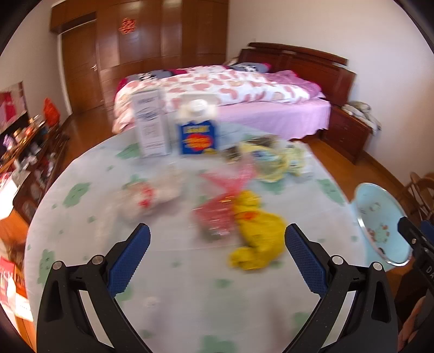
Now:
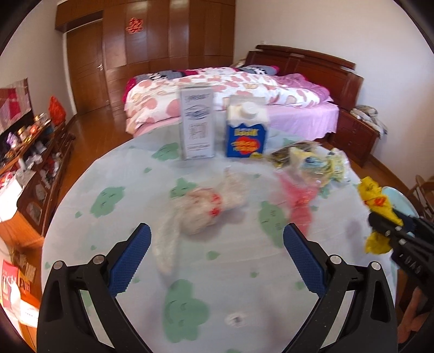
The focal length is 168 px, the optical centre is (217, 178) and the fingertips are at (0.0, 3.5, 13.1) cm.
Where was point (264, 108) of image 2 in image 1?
[213, 105]
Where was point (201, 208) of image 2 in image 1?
[133, 199]
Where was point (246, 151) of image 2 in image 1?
[198, 147]
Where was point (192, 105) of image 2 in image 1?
[143, 108]
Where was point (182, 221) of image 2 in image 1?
[120, 210]
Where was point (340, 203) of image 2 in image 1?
[294, 199]
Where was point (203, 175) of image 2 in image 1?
[153, 171]
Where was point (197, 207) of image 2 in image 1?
[131, 199]
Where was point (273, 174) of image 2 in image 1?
[219, 168]
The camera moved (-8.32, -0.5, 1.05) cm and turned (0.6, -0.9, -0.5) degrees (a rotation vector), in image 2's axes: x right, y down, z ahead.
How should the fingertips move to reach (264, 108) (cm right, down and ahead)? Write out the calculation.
Match in image 1: (213, 105)
Lens distortion: too large to triangulate
Estimated depth ≈ 27.2 cm
Right of the camera ≈ 8.3 cm
Down from the camera ≈ -12.4 cm
Offset = (right, down, depth) − fingertips = (8.3, -12.4, 27.2) − (0.0, 3.5, 13.1) = (8.3, -15.9, 14.1) cm
Is that point where the fingertips would close? no
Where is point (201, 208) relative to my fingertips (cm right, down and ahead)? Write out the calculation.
Match in image 1: (133, 199)
Lens distortion: too large to triangulate
Estimated depth ≈ 17.9 cm
Right of the camera = (x − centre x) × depth ÷ focal length = (201 − 217) × 17.9 ÷ 168 = -1.7 cm
Down from the camera = (y − centre y) × depth ÷ focal length = (208 − 178) × 17.9 ÷ 168 = 3.2 cm
Offset = (right, down, depth) − fingertips = (-1.7, 3.2, 17.9) − (0.0, 3.5, 13.1) = (-1.7, -0.3, 4.8) cm
Is that point where the fingertips would close? no
